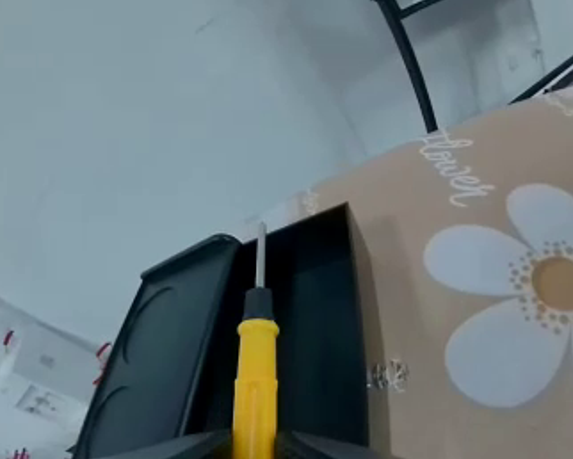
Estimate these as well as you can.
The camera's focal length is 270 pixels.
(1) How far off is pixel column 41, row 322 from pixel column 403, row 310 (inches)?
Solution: 53.3 in
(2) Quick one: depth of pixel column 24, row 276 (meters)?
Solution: 0.756 m
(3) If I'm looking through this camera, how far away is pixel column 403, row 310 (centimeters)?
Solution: 17.2 cm
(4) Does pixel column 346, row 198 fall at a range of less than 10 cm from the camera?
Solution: no
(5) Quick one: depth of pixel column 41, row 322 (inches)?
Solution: 33.3 in
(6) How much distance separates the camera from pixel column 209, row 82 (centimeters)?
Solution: 78.4 cm
